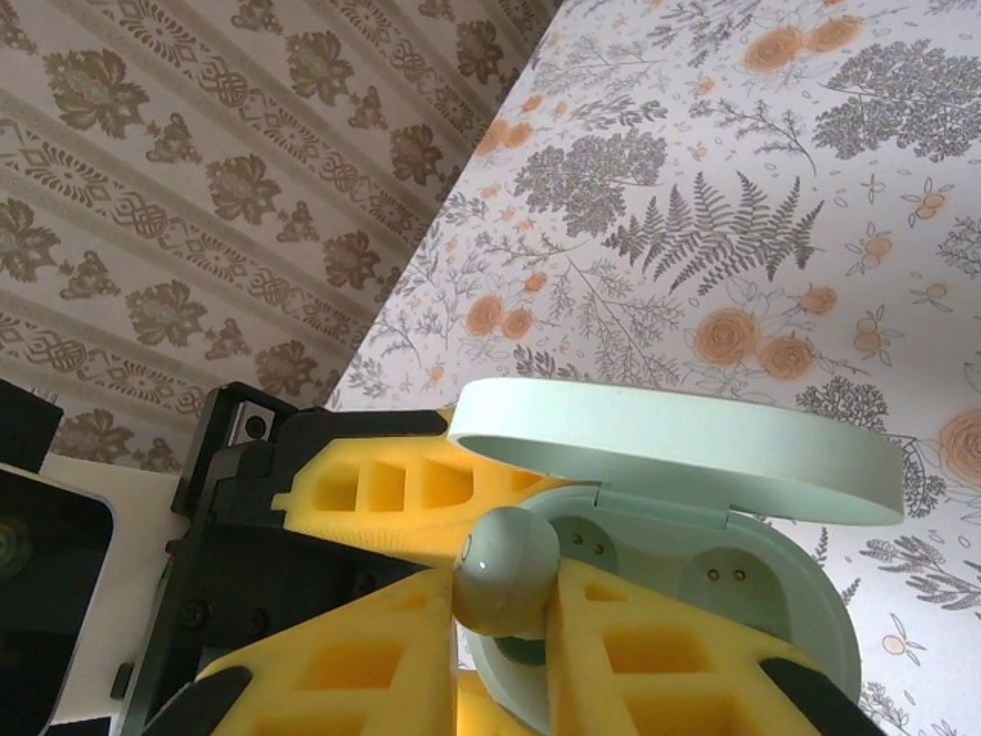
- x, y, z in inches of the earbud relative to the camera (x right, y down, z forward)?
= [0.1, 1.1, 3.3]
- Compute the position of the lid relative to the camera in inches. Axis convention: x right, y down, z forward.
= [0.7, 0.3, 2.5]
